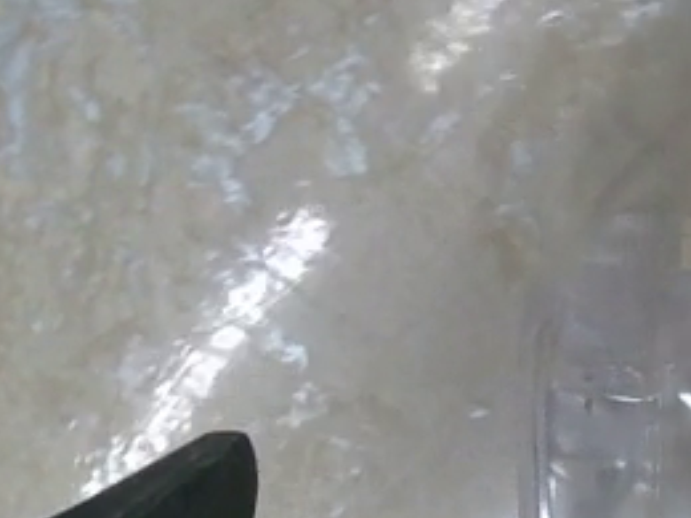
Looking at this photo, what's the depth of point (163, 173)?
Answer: 24.7 cm
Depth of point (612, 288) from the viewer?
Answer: 21.6 cm
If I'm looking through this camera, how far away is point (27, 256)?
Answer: 26.4 cm
